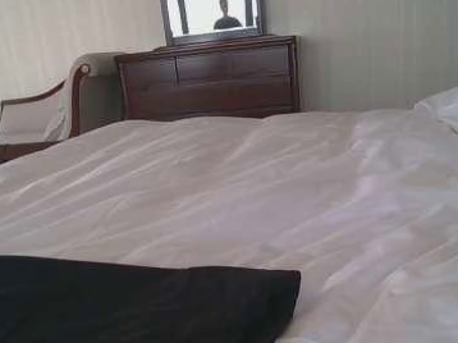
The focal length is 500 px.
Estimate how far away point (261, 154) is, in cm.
108.8
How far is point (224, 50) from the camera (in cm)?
307.2
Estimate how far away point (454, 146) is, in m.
0.968
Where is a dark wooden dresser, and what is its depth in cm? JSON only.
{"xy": [246, 77], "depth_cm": 311.0}
